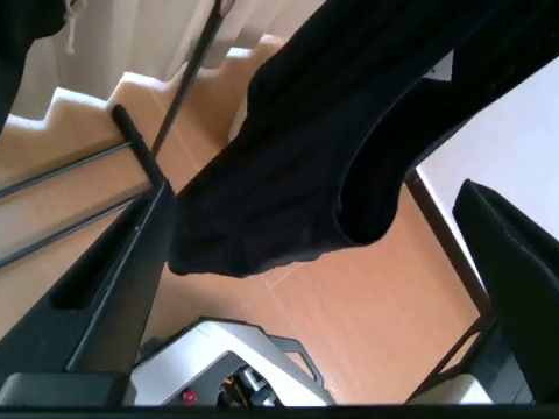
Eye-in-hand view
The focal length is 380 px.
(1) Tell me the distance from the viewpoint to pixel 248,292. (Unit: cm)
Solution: 122.6 cm
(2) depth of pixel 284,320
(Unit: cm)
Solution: 125.5 cm
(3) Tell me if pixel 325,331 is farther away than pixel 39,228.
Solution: yep
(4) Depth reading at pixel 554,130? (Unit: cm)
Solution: 115.4 cm
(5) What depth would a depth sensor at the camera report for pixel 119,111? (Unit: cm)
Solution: 115.8 cm
